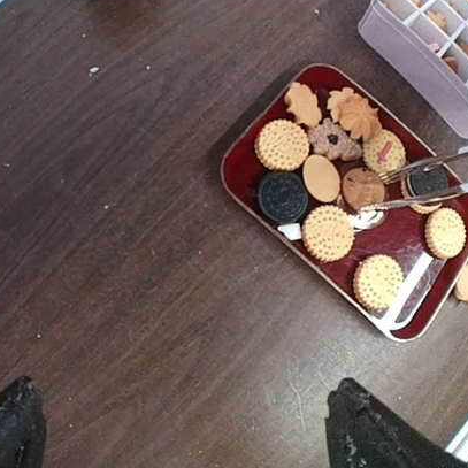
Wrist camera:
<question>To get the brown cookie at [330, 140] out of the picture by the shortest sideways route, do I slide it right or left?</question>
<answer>Right.</answer>
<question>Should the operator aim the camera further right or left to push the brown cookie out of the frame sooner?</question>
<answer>Left.</answer>
